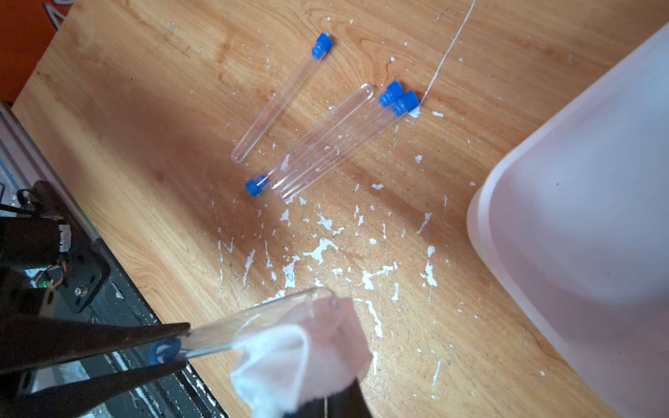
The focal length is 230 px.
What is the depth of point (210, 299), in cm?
26.4
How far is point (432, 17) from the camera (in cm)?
23.4
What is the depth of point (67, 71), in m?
0.377
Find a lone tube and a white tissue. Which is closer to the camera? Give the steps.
Lone tube: at (280, 98), depth ~ 26.5 cm
White tissue: at (300, 362), depth ~ 7.4 cm
Comparison: 7.4 < 26.5
Answer: white tissue
